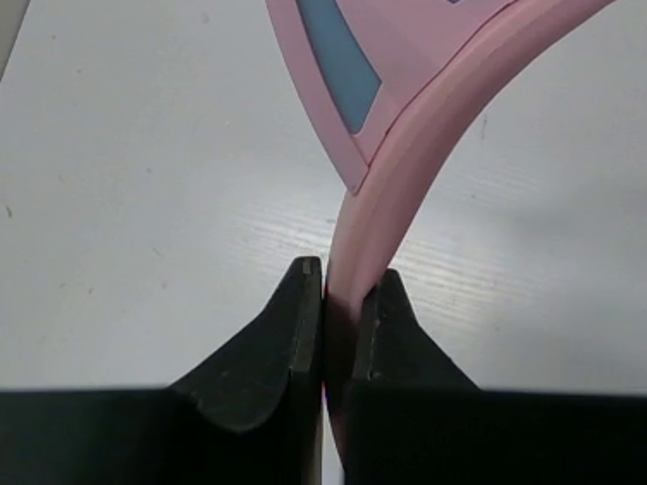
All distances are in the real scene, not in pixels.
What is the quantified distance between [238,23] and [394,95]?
387mm

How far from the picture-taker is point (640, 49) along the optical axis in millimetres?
387

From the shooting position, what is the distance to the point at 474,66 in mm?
109

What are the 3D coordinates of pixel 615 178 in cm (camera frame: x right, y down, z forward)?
(17.2, -3.8, 38.4)

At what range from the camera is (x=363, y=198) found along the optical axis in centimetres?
12.1

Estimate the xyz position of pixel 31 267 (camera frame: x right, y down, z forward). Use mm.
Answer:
(-208, 17, 500)

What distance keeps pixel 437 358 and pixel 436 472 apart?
0.060 meters

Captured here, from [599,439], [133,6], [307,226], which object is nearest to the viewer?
[599,439]

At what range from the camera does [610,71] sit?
392mm

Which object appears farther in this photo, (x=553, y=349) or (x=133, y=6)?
(x=133, y=6)

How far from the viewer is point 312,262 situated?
141 millimetres

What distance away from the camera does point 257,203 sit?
453 mm

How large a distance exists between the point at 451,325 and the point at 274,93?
19.4 centimetres

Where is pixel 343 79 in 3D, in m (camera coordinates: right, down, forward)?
(0.003, -0.028, 0.116)

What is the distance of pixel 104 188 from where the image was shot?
49.0cm

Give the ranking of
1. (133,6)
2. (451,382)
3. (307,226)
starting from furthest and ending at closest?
(133,6) → (307,226) → (451,382)

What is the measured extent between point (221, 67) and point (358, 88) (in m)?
0.377

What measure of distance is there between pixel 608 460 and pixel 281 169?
0.424 meters

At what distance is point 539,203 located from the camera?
396mm

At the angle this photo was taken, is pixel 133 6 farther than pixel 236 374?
Yes

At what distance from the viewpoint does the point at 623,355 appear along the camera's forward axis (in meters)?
0.373

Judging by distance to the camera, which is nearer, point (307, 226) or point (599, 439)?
point (599, 439)
